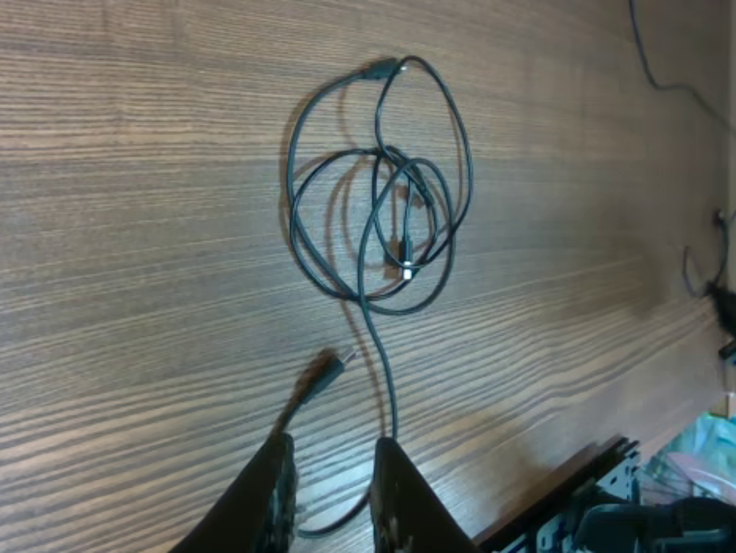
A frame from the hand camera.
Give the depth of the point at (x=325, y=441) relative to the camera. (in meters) 0.352 m.
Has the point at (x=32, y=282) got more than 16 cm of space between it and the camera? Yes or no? Yes.
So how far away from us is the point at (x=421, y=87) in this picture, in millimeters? 398 mm.
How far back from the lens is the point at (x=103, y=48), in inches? 9.8 in.
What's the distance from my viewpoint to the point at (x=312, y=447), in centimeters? 34.5 cm.
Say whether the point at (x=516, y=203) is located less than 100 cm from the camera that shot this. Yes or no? Yes.
